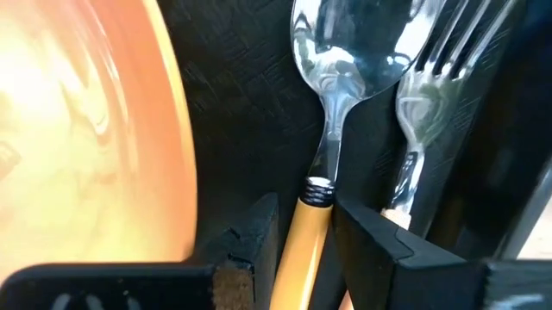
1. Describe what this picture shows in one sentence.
A spoon and a fork lie on a dark textured surface beside a shiny orange plate or dish, with the black gripper fingers at the bottom edge.
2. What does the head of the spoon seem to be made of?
It seems to be made of shiny metal.
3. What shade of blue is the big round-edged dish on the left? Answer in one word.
Orange
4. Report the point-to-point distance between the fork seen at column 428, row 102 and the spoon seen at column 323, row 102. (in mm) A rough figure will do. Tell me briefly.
Roughly 37mm in a straight line.
